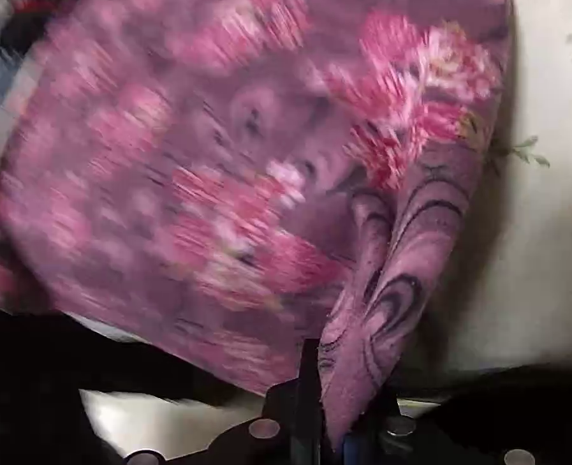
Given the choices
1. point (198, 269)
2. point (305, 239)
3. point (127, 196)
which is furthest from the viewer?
point (127, 196)

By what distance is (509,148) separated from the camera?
0.268ft

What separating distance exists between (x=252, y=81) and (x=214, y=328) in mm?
89

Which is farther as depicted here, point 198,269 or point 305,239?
point 198,269

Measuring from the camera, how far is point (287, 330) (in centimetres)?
11.9

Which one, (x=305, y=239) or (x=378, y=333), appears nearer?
(x=378, y=333)

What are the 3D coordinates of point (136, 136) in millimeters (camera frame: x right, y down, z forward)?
(-67, -42, 162)

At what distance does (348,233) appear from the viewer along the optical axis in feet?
0.335

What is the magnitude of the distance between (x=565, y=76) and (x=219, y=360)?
15.0 cm

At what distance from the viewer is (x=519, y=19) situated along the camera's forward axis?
0.084 m

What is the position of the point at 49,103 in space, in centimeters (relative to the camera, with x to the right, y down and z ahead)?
(-17.4, -9.4, 23.6)

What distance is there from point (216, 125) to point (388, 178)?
68 millimetres

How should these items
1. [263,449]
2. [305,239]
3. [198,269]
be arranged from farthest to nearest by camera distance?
[198,269] → [305,239] → [263,449]

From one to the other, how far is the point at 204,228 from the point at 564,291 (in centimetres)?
10.9

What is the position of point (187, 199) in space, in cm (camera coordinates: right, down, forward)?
(-3.6, -1.2, 13.7)

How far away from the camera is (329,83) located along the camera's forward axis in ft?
0.363

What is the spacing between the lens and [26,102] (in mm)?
269

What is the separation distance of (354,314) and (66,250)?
16.9 centimetres

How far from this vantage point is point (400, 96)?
0.312 feet

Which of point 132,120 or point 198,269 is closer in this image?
point 198,269

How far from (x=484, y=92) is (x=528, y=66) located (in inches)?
0.68

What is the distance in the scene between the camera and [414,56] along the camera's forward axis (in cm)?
9.3

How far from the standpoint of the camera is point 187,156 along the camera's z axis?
5.52 inches
